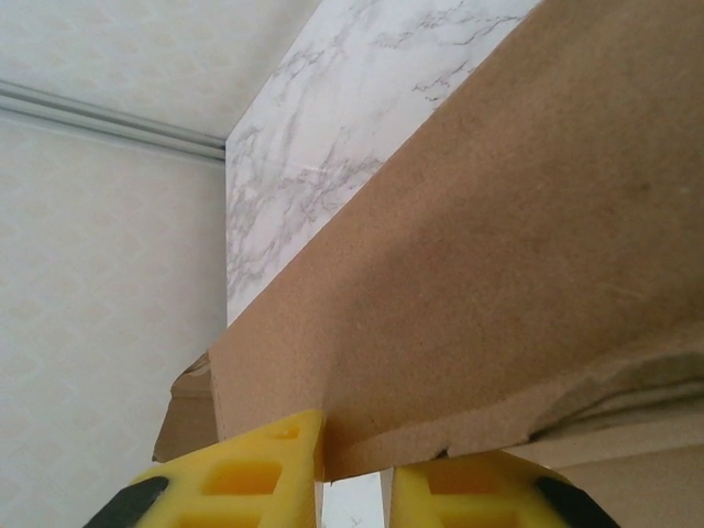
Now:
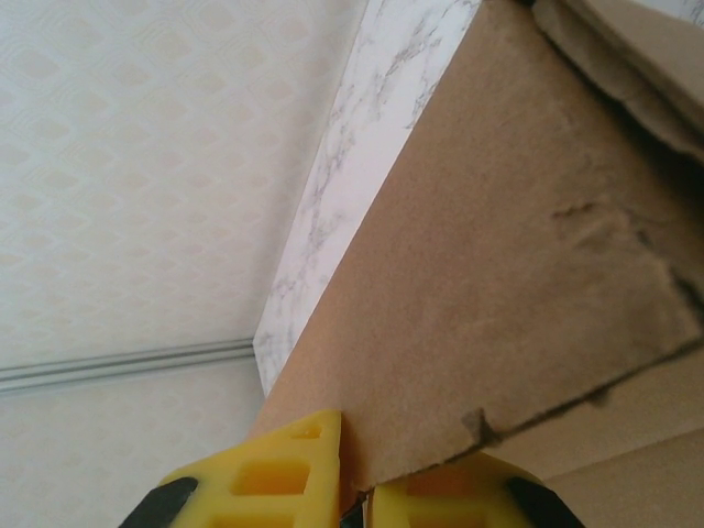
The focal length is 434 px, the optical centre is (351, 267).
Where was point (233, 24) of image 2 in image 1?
out of view
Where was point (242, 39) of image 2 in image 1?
out of view
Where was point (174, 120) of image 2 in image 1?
out of view
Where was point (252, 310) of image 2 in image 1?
[238, 98]
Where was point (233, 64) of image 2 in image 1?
out of view
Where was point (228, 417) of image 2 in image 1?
[175, 217]
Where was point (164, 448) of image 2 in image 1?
[89, 225]
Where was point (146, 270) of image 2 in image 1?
out of view
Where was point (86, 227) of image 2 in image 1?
out of view
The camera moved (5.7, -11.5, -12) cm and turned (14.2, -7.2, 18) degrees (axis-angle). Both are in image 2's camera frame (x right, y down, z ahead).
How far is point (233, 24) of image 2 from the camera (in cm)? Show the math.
Same point in image 1: out of view, so can't triangulate
Depth ~ 38.8 cm
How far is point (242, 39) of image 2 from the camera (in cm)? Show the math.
Same point in image 1: out of view, so can't triangulate
Depth ~ 40.2 cm
